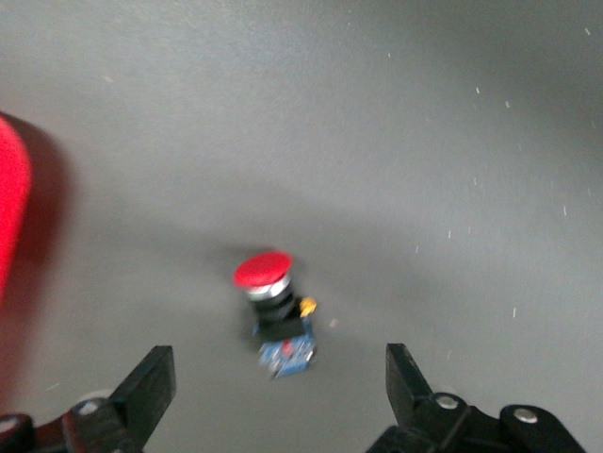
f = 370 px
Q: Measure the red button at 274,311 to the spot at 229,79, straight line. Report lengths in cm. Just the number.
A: 14.7
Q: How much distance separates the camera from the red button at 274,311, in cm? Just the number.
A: 23.3
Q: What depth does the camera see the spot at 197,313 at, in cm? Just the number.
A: 25.7
